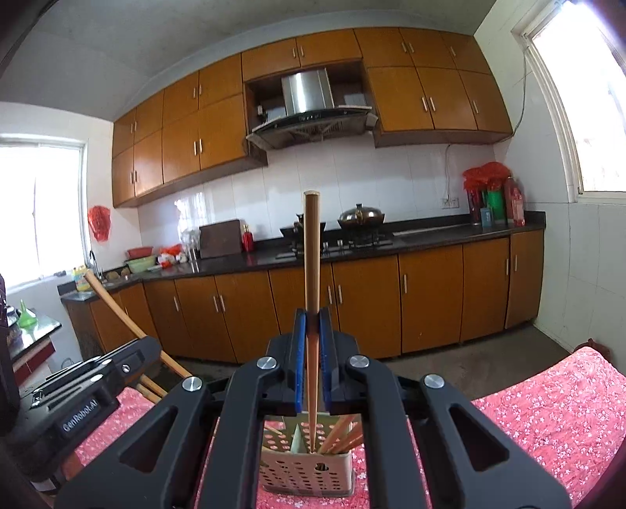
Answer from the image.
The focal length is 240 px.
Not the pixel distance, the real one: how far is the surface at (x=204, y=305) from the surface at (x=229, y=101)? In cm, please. 151.6 cm
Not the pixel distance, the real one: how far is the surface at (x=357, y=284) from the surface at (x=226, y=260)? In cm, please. 98.9 cm
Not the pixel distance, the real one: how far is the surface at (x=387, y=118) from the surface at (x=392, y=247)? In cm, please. 86.5 cm
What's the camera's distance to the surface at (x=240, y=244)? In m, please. 1.957 m
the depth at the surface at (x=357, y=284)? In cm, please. 135.7 cm
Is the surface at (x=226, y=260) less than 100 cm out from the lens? no
